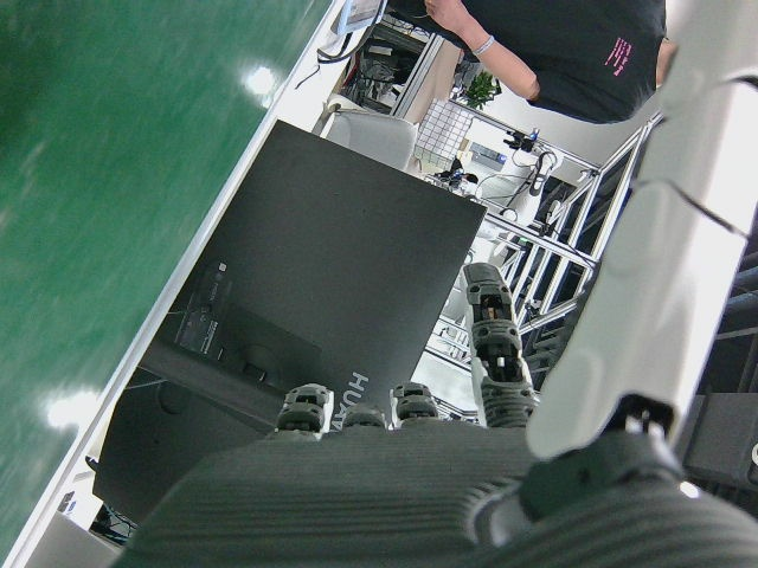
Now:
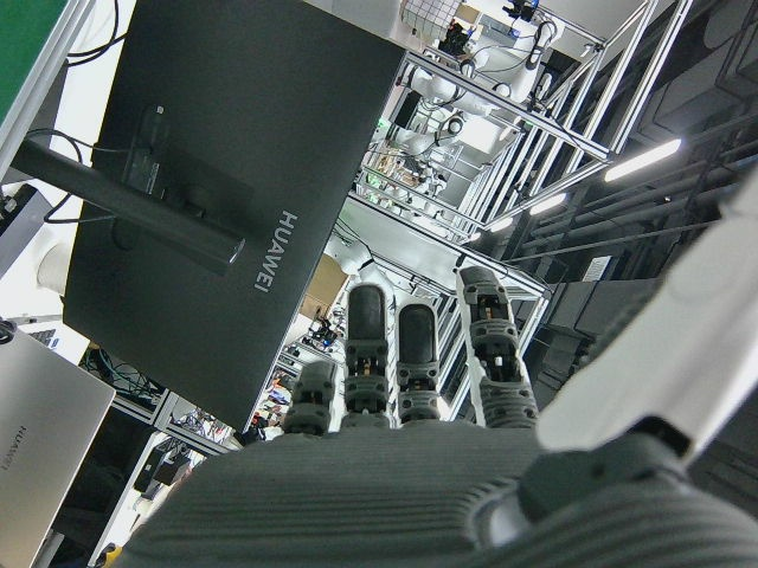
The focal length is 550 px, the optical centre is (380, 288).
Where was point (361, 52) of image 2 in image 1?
[441, 211]
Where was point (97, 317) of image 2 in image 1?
[131, 489]
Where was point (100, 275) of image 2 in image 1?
[140, 441]
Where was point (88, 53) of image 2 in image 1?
hidden
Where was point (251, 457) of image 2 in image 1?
on the gripper
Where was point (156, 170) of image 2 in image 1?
[214, 329]
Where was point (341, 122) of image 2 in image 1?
[419, 280]
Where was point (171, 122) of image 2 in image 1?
[233, 279]
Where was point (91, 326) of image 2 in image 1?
[125, 498]
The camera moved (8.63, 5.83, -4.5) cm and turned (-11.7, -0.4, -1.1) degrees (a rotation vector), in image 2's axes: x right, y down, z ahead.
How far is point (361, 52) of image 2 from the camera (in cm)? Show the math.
Match in image 1: (441, 211)
Lens distortion: small
With the camera's turn undone = (441, 211) rotated by (11.7, 0.4, 1.1) degrees = (451, 93)
Parallax in x = 451 - 361 = 90 px
Pixels from centre = 451 - 380 = 71 px
Depth = (focal length · move right - pixels from centre · move ahead) / parallax = (550 · 8.63 - 71 · (-4.5)) / 90 = (4746.5 - (-319.5)) / 90 = 5066 / 90 = 56.3 cm
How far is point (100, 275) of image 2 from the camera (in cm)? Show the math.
Match in image 1: (140, 441)
Lens distortion: small
With the camera's turn undone = (140, 441) rotated by (11.7, 0.4, 1.1) degrees = (151, 320)
Parallax in x = 151 - 100 = 51 px
Pixels from centre = 151 - 380 = -229 px
Depth = (focal length · move right - pixels from centre · move ahead) / parallax = (550 · 8.63 - (-229) · (-4.5)) / 51 = (4746.5 - 1030.5) / 51 = 3716 / 51 = 72.9 cm
